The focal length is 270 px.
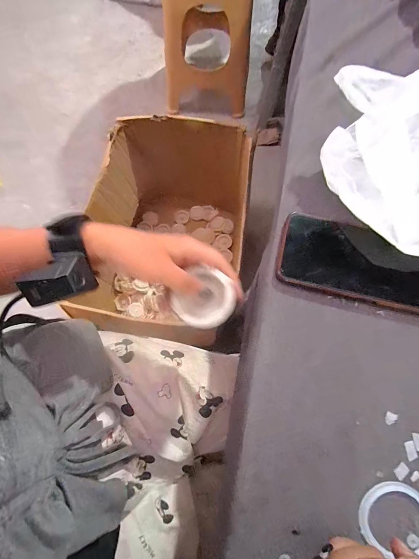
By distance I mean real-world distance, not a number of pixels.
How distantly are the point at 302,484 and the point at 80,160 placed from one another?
1.387 meters

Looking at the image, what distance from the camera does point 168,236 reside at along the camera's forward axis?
10.16 inches

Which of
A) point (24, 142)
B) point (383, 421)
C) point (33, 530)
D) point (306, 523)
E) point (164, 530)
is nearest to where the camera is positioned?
point (33, 530)

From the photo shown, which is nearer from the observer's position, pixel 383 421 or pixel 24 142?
pixel 383 421

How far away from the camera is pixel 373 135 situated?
29.4 centimetres

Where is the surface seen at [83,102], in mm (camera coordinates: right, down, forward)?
(-614, -839, 1367)

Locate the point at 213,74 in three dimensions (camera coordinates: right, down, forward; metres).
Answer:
(0.010, -0.823, 1.182)

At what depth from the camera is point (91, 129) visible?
1217 mm

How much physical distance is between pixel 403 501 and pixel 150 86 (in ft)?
4.984

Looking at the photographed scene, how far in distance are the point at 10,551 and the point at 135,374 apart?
19.7 cm

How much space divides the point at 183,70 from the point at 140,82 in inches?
8.29

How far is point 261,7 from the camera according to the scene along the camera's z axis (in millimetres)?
1392

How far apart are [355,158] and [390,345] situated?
19.4 centimetres

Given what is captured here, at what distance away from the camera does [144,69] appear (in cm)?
128.3

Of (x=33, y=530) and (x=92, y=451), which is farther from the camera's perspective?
(x=92, y=451)

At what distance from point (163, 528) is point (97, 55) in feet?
6.017

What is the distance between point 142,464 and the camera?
13.86 inches

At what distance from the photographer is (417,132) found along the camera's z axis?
28.2 cm

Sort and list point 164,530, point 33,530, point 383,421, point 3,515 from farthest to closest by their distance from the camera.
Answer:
point 164,530 → point 383,421 → point 33,530 → point 3,515

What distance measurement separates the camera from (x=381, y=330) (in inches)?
10.44

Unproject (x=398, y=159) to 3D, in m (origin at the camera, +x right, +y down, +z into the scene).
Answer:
(0.189, -0.118, 0.292)

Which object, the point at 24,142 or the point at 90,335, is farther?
the point at 24,142

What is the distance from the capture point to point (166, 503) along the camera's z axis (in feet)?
1.137
